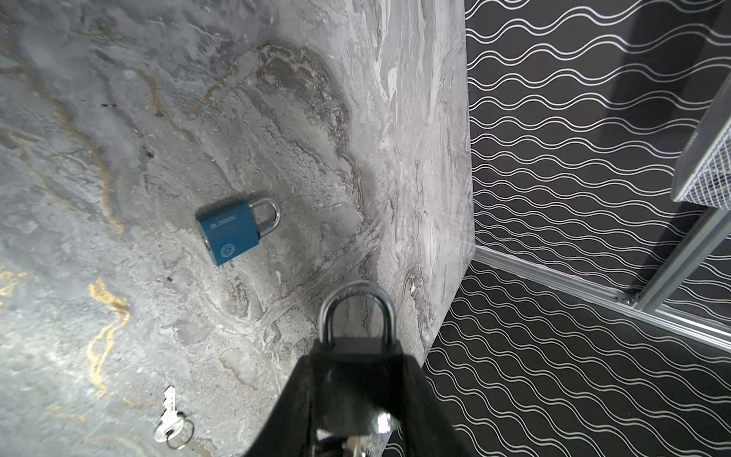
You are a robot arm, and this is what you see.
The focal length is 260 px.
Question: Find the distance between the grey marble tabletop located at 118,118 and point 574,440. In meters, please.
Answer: About 0.850 meters.

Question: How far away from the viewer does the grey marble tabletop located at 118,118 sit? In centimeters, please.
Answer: About 14.0 centimeters.

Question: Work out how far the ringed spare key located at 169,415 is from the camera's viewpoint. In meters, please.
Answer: About 0.199 meters.

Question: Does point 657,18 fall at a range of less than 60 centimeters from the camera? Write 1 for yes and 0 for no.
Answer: 1

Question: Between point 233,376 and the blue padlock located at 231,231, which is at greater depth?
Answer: Point 233,376.

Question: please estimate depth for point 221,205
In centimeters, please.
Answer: About 19.3 centimeters.

